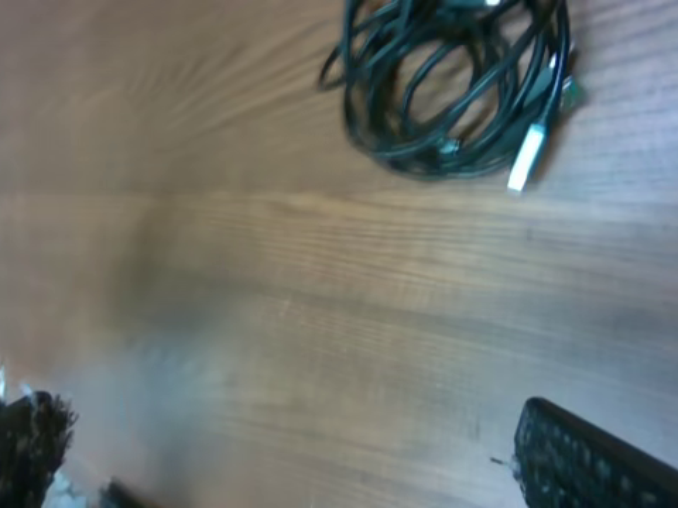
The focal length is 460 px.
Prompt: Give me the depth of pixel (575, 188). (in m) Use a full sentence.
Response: Pixel (575, 188) appears at a camera distance of 0.236 m.

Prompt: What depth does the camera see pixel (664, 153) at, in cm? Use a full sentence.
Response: Looking through the camera, pixel (664, 153) is about 21.6 cm away.

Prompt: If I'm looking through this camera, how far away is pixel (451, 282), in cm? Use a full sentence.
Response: The depth of pixel (451, 282) is 27.8 cm.

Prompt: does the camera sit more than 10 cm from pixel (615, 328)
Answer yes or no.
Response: Yes.

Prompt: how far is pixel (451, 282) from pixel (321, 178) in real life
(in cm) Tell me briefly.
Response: Straight-line distance, pixel (321, 178) to pixel (451, 282): 11.6 cm.

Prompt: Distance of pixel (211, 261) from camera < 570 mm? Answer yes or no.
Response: Yes.

